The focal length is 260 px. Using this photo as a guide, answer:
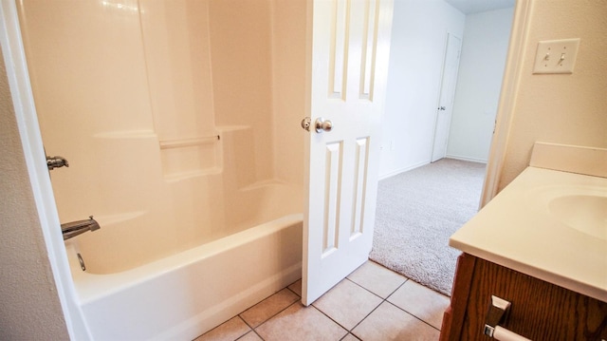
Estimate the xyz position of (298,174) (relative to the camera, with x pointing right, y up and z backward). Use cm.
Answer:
(-4, -3, -201)

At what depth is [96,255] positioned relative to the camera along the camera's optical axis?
133 centimetres

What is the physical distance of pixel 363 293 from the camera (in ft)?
4.71

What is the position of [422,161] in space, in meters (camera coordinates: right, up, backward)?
(1.89, 0.14, -4.16)

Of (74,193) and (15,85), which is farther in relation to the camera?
(74,193)

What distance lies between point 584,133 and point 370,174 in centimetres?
87

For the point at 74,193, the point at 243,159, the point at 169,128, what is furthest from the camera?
the point at 243,159

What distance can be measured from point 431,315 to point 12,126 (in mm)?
1635

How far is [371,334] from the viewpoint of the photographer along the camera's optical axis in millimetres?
1184

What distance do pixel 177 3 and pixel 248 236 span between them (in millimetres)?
1430

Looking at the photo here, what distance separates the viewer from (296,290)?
1.47m

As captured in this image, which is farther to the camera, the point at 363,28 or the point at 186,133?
the point at 186,133

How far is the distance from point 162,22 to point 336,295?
72.4 inches

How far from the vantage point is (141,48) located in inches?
58.6

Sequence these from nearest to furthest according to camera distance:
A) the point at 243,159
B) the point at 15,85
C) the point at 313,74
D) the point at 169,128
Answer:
1. the point at 15,85
2. the point at 313,74
3. the point at 169,128
4. the point at 243,159

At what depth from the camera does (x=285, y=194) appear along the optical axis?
2023 millimetres

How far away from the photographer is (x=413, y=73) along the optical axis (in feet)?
11.3

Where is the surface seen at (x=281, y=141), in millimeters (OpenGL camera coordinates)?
(-178, 234, -2088)

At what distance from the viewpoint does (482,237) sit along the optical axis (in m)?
0.46

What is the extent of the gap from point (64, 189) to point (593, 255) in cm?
187

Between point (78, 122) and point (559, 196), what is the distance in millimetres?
1949

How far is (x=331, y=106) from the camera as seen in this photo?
3.82 feet

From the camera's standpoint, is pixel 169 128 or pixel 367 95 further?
pixel 169 128
